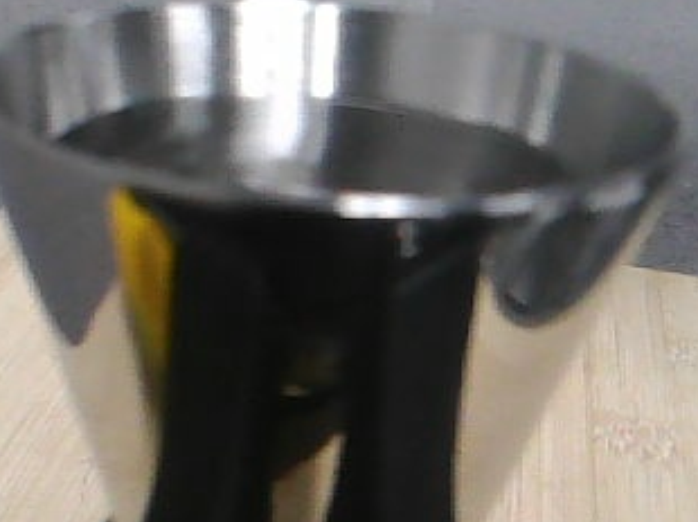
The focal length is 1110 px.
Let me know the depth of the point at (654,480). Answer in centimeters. 26.1 cm
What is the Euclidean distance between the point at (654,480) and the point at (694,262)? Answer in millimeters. 150 mm
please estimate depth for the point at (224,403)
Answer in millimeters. 63 mm
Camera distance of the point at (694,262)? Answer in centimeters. 39.4 cm
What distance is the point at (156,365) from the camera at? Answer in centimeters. 6.4 cm
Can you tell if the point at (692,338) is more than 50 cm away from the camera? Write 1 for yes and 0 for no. 0
